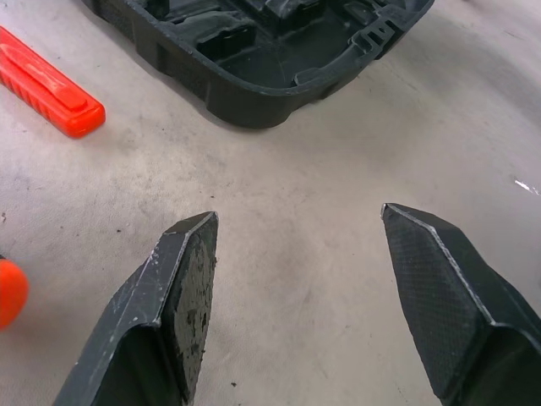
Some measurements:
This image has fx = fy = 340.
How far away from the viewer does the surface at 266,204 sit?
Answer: The surface at 266,204 sits about 13.8 cm away.
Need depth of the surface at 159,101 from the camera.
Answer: 14.2 cm or so.
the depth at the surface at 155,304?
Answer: Somewhere near 5.9 cm.
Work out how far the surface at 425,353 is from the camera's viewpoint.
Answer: That's 7.5 cm.
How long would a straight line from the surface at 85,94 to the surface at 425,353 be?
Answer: Estimated: 13.9 cm.
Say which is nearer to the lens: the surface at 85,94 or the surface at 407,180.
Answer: Going with the surface at 85,94.
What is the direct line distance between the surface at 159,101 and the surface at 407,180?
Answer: It comes to 12.9 cm.
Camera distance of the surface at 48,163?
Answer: About 11.4 cm.
